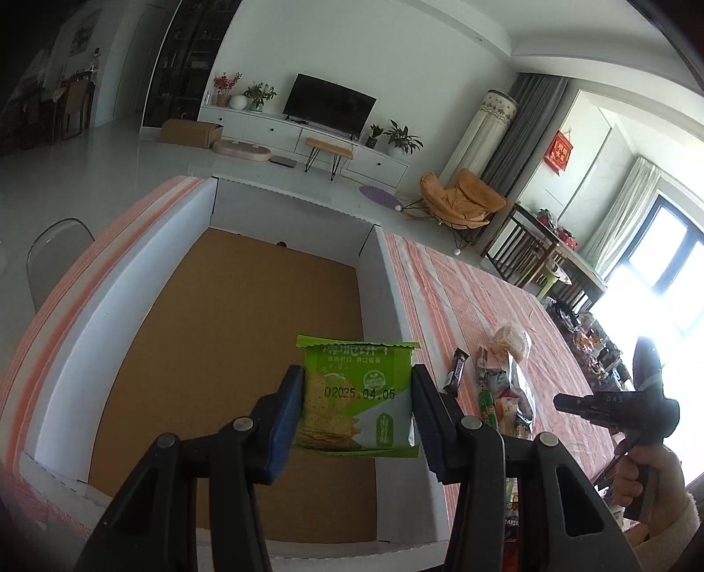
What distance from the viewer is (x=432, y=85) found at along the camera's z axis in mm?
2120

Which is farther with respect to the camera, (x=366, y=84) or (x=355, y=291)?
(x=366, y=84)

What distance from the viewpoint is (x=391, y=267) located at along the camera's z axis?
0.374m

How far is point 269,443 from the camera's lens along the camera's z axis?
0.069m

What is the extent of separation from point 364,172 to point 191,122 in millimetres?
1887

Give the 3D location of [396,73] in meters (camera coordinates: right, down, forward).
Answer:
(0.416, -2.374, 2.037)

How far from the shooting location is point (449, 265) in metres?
0.735

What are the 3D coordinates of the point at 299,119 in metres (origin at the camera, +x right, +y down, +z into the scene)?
(-0.583, -1.903, 2.303)

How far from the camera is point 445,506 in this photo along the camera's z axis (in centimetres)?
15.7

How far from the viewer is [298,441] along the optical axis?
0.328 feet

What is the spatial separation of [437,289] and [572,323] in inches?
37.26

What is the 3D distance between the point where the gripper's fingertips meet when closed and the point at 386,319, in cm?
20.3

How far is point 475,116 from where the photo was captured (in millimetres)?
2211

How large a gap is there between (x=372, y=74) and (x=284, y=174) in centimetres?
144.7

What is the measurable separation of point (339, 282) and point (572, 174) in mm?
3089

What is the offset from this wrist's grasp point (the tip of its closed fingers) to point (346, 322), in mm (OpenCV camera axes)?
(-13, -4, 276)

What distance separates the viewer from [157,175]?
1468 millimetres

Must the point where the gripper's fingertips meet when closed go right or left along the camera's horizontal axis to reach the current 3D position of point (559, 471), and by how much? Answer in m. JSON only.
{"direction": "right", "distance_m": 0.058}

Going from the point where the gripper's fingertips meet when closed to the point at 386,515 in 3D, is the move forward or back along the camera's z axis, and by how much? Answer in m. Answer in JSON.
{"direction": "forward", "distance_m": 0.073}

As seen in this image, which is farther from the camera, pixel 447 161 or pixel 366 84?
pixel 447 161

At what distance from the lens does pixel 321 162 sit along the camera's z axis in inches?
97.72

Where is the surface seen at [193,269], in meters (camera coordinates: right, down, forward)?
(-0.242, -0.050, 0.351)

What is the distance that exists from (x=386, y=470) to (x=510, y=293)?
774 millimetres

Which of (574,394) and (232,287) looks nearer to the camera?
(232,287)

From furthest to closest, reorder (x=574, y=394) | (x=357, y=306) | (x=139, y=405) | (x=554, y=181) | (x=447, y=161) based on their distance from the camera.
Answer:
1. (x=447, y=161)
2. (x=554, y=181)
3. (x=574, y=394)
4. (x=357, y=306)
5. (x=139, y=405)

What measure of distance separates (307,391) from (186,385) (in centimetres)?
21.2

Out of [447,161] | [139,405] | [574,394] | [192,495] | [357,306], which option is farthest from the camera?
[447,161]
